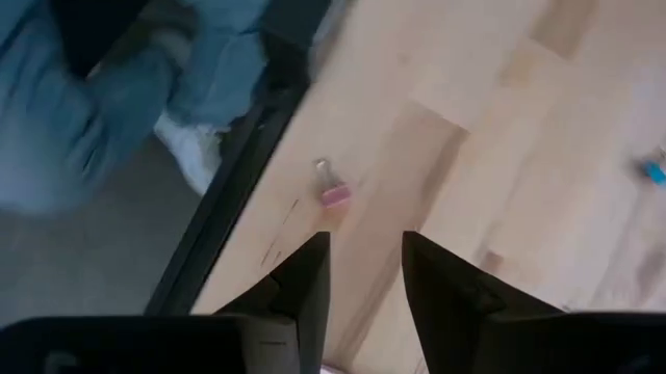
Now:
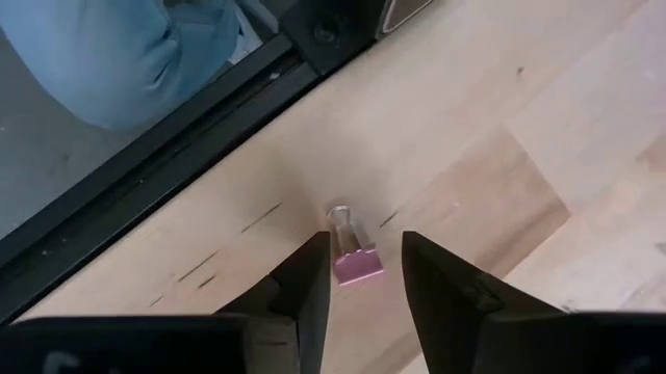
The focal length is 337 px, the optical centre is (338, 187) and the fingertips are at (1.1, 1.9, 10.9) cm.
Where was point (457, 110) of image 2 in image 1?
[378, 99]
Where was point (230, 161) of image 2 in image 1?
[262, 184]
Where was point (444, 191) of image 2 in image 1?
[388, 151]
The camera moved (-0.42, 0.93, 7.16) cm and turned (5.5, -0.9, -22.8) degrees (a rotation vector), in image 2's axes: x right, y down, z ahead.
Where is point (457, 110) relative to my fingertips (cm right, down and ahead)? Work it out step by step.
In image 1: (378, 99)
Lens distortion: small
Corrected for the turn = (378, 99) rotated by (-5.5, 0.9, 22.8) degrees = (407, 155)
Disparity in x = 407 − 457 = -50 px
Pixels from centre = 407 − 338 = 69 px
Depth = (focal length × move right − pixels from centre × move ahead) / disparity = (337 × (-0.42) − 69 × 7.16) / (-50) = (-141.54 − 494.04) / (-50) = -635.58 / (-50) = 12.7 cm
Right of the camera = (x − centre x) × depth / focal length = (457 − 338) × 12.7 / 337 = 4.5 cm
Down from the camera = (y − centre y) × depth / focal length = (110 − 187) × 12.7 / 337 = -2.9 cm
From the fingertips = (right, down, depth) − fingertips = (4.5, -2.9, 12.7) − (1.1, 1.9, 10.9) = (3.4, -4.8, 1.8) cm
Between the fingers? no
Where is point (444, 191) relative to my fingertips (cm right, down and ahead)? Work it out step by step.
In image 1: (388, 151)
Lens distortion: small
Corrected for the turn = (388, 151) rotated by (-5.5, 0.9, 22.8) degrees = (397, 206)
Disparity in x = 397 − 444 = -47 px
Pixels from centre = 397 − 338 = 59 px
Depth = (focal length × move right − pixels from centre × move ahead) / disparity = (337 × (-0.42) − 59 × 7.16) / (-47) = (-141.54 − 422.44) / (-47) = -563.98 / (-47) = 12.0 cm
Right of the camera = (x − centre x) × depth / focal length = (444 − 338) × 12.0 / 337 = 3.8 cm
Down from the camera = (y − centre y) × depth / focal length = (191 − 187) × 12.0 / 337 = 0.1 cm
From the fingertips = (right, down, depth) − fingertips = (3.8, 0.1, 12.0) − (1.1, 1.9, 10.9) = (2.7, -1.8, 1.1) cm
Between the fingers? no
